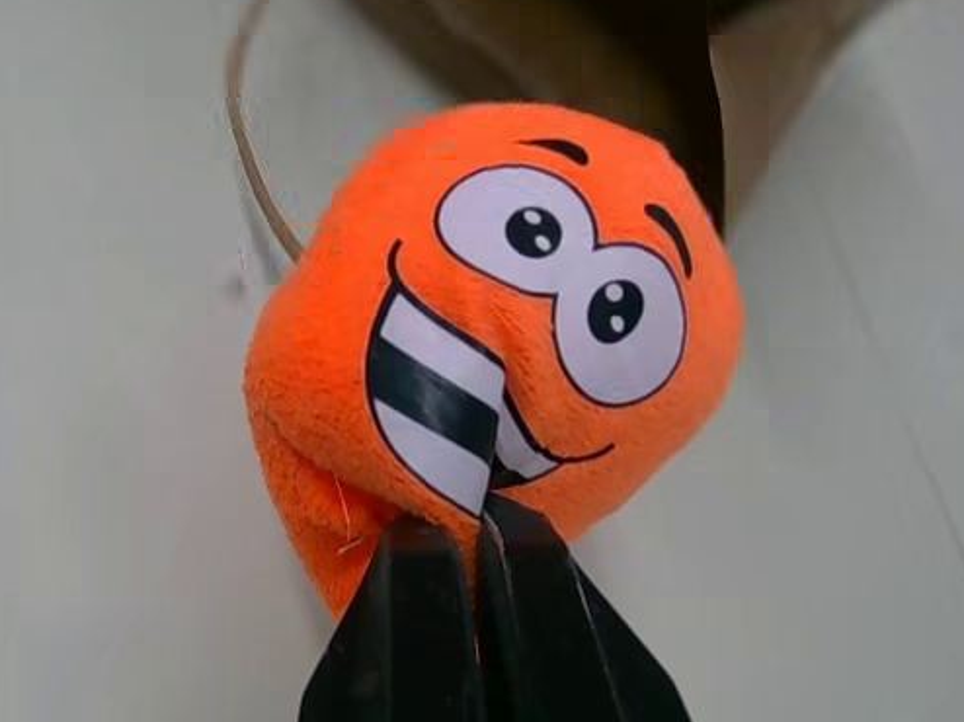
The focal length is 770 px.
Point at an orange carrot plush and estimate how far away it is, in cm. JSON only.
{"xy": [504, 315], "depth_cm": 9.8}
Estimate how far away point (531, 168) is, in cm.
10.4
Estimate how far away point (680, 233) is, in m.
0.11
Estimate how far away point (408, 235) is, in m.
0.10
